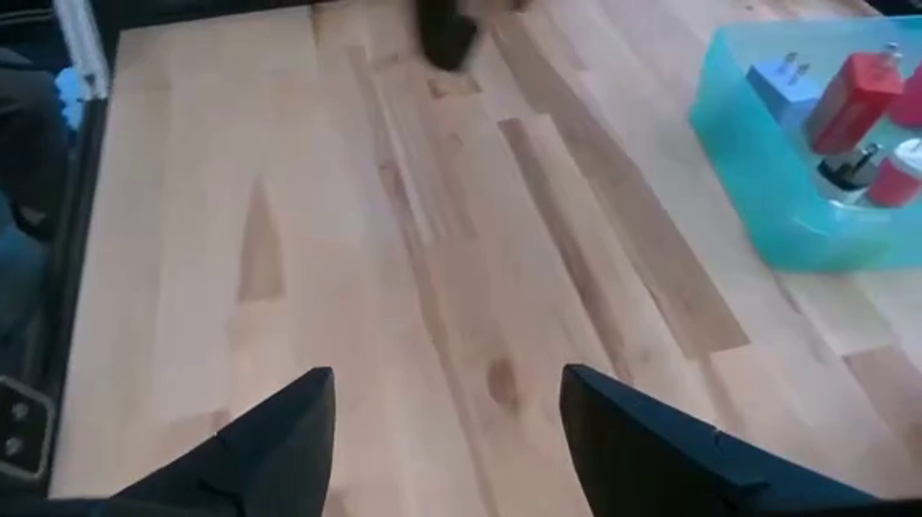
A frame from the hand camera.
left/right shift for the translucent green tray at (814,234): 9.2 inches to the right
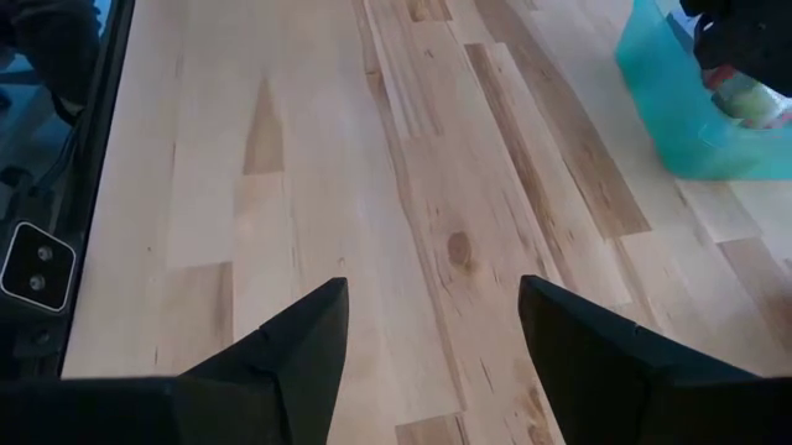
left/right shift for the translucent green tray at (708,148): 8.8 inches to the right
